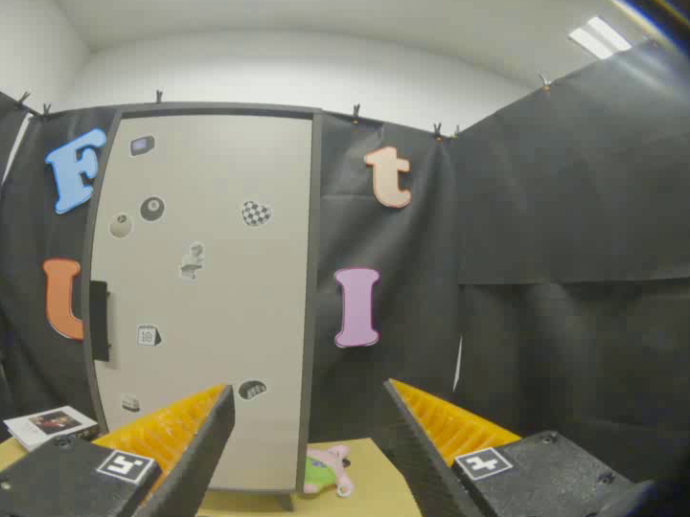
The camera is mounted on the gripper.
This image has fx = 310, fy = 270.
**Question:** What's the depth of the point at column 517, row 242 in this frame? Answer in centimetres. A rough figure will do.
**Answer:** 83 centimetres

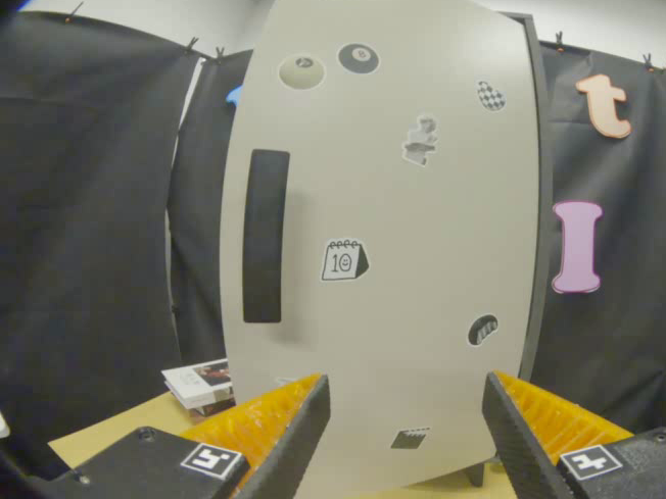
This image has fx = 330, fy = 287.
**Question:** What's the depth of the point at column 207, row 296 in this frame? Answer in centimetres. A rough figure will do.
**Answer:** 109 centimetres

